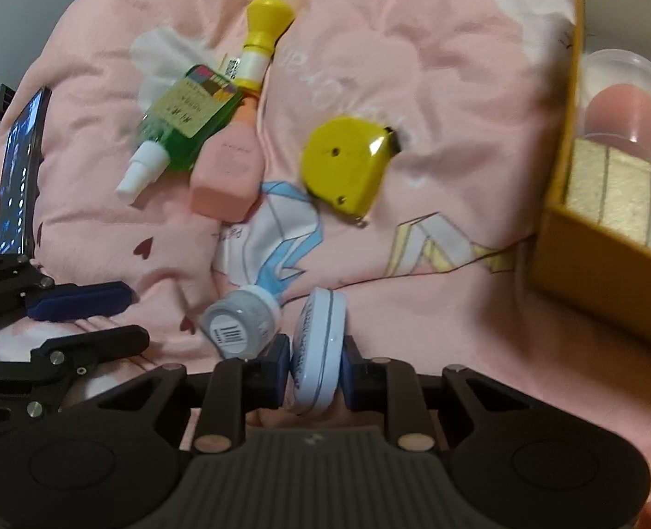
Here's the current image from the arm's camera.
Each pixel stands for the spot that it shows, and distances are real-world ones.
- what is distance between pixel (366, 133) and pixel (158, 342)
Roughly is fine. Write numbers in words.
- Sixteen centimetres.
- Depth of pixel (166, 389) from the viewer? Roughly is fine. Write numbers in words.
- Eight centimetres.
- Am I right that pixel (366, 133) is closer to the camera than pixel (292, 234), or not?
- Yes.
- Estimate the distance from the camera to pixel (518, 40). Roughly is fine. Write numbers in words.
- Sixteen centimetres.
